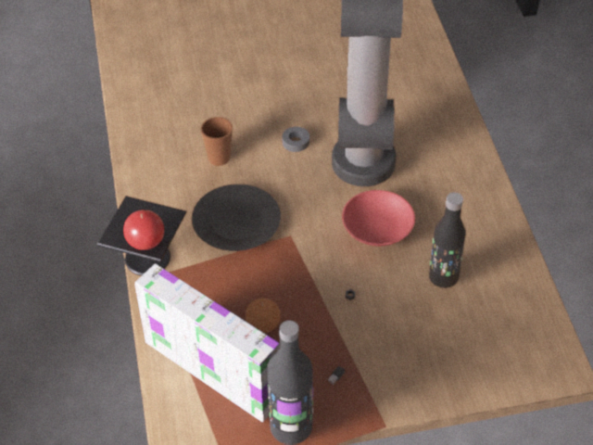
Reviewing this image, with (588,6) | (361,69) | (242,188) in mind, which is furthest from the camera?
(588,6)

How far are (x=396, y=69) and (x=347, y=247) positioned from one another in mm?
554

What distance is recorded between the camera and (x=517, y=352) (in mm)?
2184

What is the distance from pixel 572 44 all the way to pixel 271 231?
218.3 centimetres

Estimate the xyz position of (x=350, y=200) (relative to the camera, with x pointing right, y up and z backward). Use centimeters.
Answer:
(11.2, 4.5, -239.4)

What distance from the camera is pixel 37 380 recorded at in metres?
3.251

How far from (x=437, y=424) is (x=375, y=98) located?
2.153ft

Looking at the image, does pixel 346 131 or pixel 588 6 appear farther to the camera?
pixel 588 6

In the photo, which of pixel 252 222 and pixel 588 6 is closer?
pixel 252 222

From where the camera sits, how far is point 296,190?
245.9 centimetres

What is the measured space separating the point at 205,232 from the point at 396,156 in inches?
17.53

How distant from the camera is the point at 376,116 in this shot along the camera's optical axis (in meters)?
2.350

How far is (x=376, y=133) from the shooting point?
236.7 centimetres

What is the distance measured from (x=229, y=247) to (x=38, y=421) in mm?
1118

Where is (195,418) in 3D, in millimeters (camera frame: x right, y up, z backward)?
(-184, -355, -2096)

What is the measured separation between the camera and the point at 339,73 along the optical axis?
2699 millimetres

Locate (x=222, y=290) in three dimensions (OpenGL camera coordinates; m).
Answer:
(-0.145, -0.134, -2.286)

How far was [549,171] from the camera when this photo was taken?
375.9 centimetres

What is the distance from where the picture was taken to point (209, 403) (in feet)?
6.942

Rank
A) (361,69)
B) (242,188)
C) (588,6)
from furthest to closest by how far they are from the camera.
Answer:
(588,6)
(242,188)
(361,69)

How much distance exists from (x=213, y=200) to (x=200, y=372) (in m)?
0.438

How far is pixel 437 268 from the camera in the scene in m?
2.248
